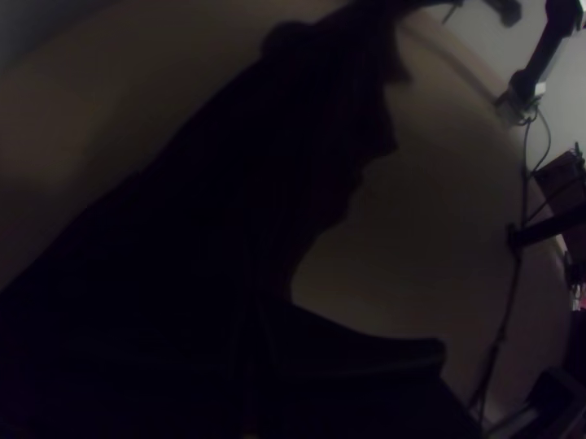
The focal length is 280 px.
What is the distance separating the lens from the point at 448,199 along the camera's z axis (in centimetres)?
31.8

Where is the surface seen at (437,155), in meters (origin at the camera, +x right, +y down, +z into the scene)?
(0.199, -0.086, 0.340)

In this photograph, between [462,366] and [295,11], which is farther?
[295,11]

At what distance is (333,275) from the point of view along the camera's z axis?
0.782 ft

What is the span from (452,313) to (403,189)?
148 mm

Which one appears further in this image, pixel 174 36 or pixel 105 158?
pixel 174 36

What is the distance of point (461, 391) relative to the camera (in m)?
0.239

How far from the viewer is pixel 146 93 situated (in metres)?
0.249

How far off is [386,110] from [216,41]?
0.232m

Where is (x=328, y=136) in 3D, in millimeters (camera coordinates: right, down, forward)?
(33, -73, 241)

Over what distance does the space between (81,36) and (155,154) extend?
27.2 cm

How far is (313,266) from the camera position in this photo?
23.6cm

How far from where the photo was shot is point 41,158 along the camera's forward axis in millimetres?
191

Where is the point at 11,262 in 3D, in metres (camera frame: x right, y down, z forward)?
(-0.247, 0.039, 0.152)

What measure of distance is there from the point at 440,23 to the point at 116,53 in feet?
2.859

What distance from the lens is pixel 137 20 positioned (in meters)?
0.289

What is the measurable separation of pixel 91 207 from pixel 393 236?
283 mm

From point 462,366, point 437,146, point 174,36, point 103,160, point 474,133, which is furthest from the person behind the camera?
point 474,133

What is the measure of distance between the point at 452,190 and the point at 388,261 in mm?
158

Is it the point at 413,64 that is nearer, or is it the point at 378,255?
the point at 378,255

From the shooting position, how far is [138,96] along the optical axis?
0.245 metres

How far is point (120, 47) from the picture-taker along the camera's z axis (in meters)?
0.263

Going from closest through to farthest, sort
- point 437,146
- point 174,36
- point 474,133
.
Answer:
point 174,36 < point 437,146 < point 474,133
